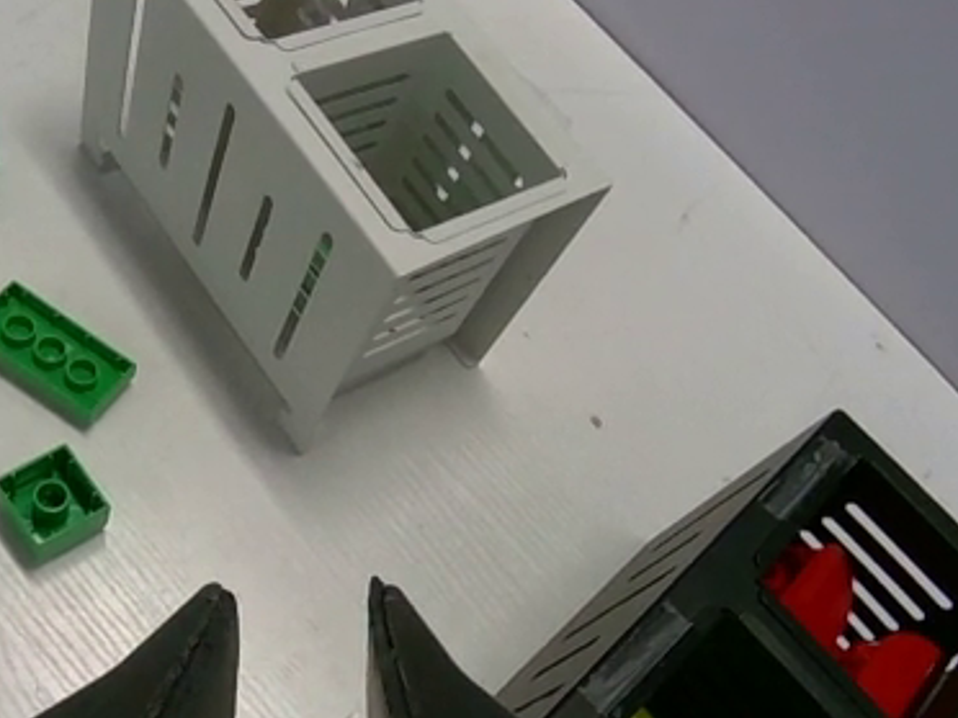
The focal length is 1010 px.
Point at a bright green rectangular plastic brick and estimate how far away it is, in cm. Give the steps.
Position in the image: (52, 508)
Edge pixels: (8, 527), (92, 482)
Size in pixels = √((92 - 8)² + (527 - 482)²) = 95 px
Physical size ≈ 3.6 cm
Distance = focal length × physical size / size in pixels = 1010 × 3.6 / 95 = 38.3 cm
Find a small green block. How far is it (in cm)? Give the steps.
Position in the image: (29, 340)
Edge pixels: (24, 388), (71, 320)
Size in pixels = √((71 - 24)² + (388 - 320)²) = 83 px
Physical size ≈ 3.6 cm
Distance = focal length × physical size / size in pixels = 1010 × 3.6 / 83 = 43.8 cm
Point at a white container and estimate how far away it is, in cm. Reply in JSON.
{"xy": [369, 191], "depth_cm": 33.7}
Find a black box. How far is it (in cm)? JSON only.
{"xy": [688, 642], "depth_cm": 29.8}
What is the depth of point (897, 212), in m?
0.549
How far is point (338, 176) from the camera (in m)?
0.337
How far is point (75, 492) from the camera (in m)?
0.394
